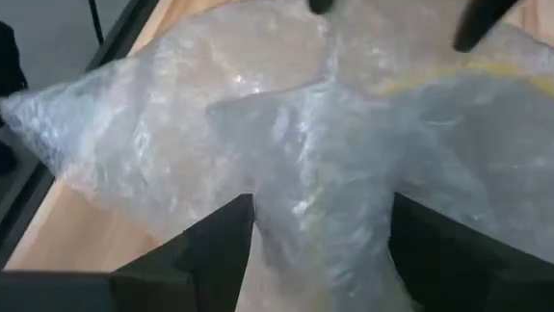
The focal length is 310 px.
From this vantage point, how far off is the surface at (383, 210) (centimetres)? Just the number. 10.1
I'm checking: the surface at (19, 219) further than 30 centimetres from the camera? no
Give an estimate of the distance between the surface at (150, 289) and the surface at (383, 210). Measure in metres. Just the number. 0.078
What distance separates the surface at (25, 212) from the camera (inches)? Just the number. 6.8
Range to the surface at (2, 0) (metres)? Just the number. 1.091
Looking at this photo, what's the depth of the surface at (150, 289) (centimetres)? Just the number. 4.4
